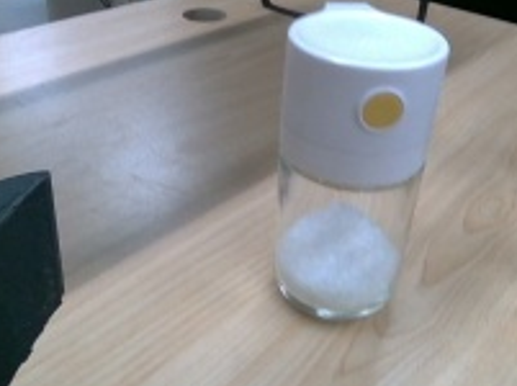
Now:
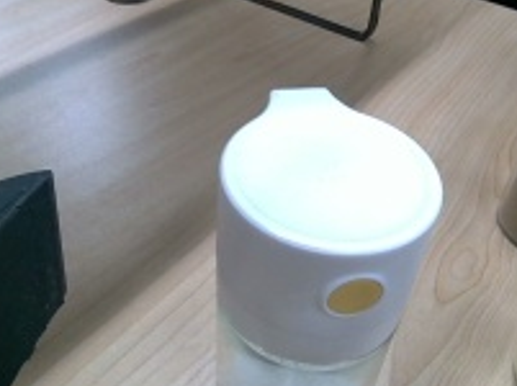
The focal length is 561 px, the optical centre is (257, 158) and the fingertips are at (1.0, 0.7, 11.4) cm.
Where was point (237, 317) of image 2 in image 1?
[294, 148]
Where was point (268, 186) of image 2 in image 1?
[319, 34]
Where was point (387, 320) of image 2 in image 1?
[411, 148]
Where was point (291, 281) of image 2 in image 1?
[335, 98]
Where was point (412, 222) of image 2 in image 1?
[426, 56]
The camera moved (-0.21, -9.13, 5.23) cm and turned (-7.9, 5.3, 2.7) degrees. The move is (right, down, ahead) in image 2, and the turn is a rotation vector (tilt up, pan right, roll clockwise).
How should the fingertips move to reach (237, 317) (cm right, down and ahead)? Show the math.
Same point in image 1: (294, 148)
Lens distortion: small
With the camera's turn undone = (294, 148) rotated by (7.9, -5.3, -2.7) degrees = (240, 69)
Parallax in y = 69 − 317 = -248 px
Pixels from centre = 69 − 158 = -89 px
Depth = (focal length × move down − pixels from centre × move ahead) / parallax = (561 × (-9.13) − (-89) × 5.23) / (-248) = (-5121.93 − (-465.47)) / (-248) = -4656.46 / (-248) = 18.8 cm
Right of the camera = (x − centre x) × depth / focal length = (237 − 257) × 18.8 / 561 = -0.7 cm
Down from the camera = (y − centre y) × depth / focal length = (317 − 158) × 18.8 / 561 = 5.3 cm
From the fingertips = (right, down, depth) − fingertips = (-0.7, 5.3, 18.8) − (1.0, 0.7, 11.4) = (-1.7, 4.6, 7.4) cm
Between the fingers? no
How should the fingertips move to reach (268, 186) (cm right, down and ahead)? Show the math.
Same point in image 1: (319, 34)
Lens distortion: small
With the camera's turn undone = (319, 34) rotated by (7.9, -5.3, -2.7) degrees = (260, -51)
Parallax in y = -51 − 186 = -237 px
Pixels from centre = -51 − 158 = -209 px
Depth = (focal length × move down − pixels from centre × move ahead) / parallax = (561 × (-9.13) − (-209) × 5.23) / (-237) = (-5121.93 − (-1093.07)) / (-237) = -4028.86 / (-237) = 17.0 cm
Right of the camera = (x − centre x) × depth / focal length = (268 − 257) × 17.0 / 561 = 0.3 cm
Down from the camera = (y − centre y) × depth / focal length = (186 − 158) × 17.0 / 561 = 0.8 cm
From the fingertips = (right, down, depth) − fingertips = (0.3, 0.8, 17.0) − (1.0, 0.7, 11.4) = (-0.7, 0.1, 5.6) cm
Between the fingers? no
